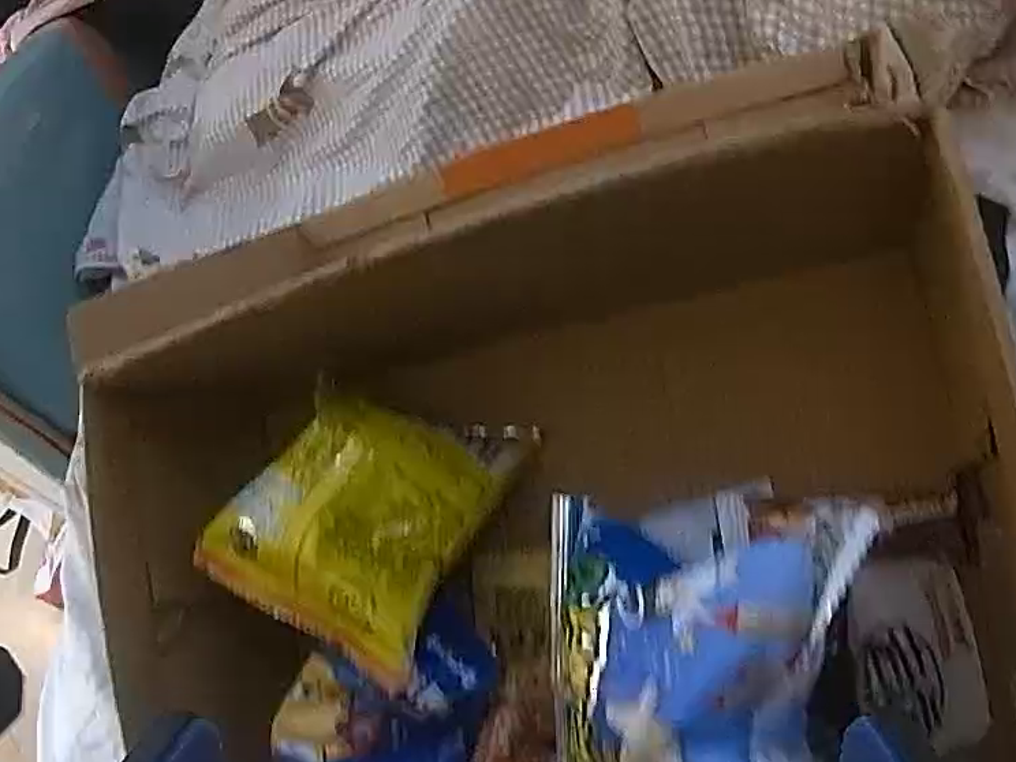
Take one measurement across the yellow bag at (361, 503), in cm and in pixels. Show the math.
Real span ≈ 7.9 cm
Edges: (295, 625), (408, 417)
Span in pixels = √((408 - 295)² + (625 - 417)²) = 237 px
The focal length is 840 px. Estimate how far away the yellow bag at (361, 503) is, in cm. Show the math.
Distance from the camera = focal length · real span / span in pixels = 840 · 7.9 / 237 = 28.0 cm
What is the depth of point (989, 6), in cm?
28.7
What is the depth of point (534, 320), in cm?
29.2
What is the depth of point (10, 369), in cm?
54.6
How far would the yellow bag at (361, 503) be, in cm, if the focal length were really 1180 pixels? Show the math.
Distance from the camera = focal length · real span / span in pixels = 1180 · 7.9 / 237 = 39.3 cm
